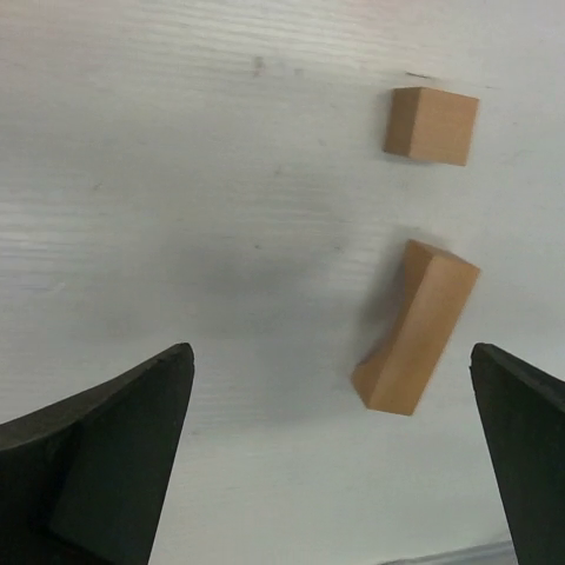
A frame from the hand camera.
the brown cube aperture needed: 1.3 in
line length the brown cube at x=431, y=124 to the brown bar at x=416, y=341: 3.4 in
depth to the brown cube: 6.4 in
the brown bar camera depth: 7.6 in
